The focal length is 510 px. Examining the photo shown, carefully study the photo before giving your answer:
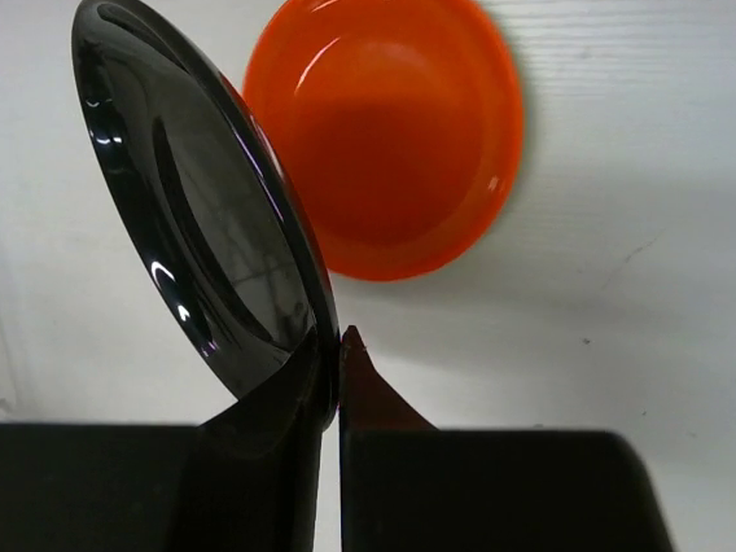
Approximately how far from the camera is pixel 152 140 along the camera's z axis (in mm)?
187

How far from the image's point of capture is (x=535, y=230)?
0.253 m

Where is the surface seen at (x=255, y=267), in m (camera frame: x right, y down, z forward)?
(-0.041, -0.003, 0.185)

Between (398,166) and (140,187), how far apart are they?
0.127m

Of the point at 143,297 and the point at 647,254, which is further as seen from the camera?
the point at 143,297

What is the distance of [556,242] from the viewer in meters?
0.251

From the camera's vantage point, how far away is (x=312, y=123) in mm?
277

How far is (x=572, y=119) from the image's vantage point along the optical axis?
0.765 ft

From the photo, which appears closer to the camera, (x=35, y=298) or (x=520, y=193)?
(x=520, y=193)

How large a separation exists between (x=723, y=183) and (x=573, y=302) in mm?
81

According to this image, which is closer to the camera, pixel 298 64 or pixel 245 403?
pixel 245 403

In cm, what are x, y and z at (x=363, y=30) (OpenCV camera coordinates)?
(-0.2, -12.1, 25.0)

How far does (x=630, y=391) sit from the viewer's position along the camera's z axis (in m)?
0.257

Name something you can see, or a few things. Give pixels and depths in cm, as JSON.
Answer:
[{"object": "glossy black round plate", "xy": [202, 210], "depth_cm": 18.9}, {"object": "shallow orange round plate", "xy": [395, 144], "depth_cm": 26.2}]

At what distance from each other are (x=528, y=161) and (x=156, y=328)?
293 mm

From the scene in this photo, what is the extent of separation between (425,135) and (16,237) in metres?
0.372

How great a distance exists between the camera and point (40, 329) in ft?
1.466

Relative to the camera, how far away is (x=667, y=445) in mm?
258
